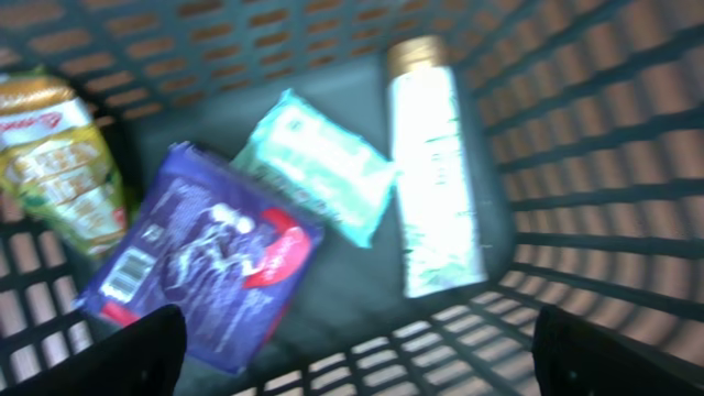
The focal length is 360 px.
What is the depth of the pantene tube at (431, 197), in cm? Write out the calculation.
Actual size ≈ 20.9 cm
Endpoints: (406, 41), (446, 288)
Size in the image = √((446 - 406)² + (288 - 41)²) = 250 px
Distance from the camera = focal length · actual size / size in the image = 360 · 20.9 / 250 = 30.1 cm
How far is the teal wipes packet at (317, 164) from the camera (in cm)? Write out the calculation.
Actual size ≈ 12.6 cm
Endpoints: (258, 125), (384, 209)
Size in the image = √((384 - 258)² + (209 - 125)²) = 151 px
Distance from the camera = focal length · actual size / size in the image = 360 · 12.6 / 151 = 30.0 cm
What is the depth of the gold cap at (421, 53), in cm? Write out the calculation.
Actual size ≈ 4.6 cm
Endpoints: (389, 62), (444, 47)
Size in the image = √((444 - 389)² + (62 - 47)²) = 57 px
Distance from the camera = focal length · actual size / size in the image = 360 · 4.6 / 57 = 29.1 cm
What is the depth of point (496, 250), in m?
0.322
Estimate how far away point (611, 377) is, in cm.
6.4
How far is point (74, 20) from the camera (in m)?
0.169
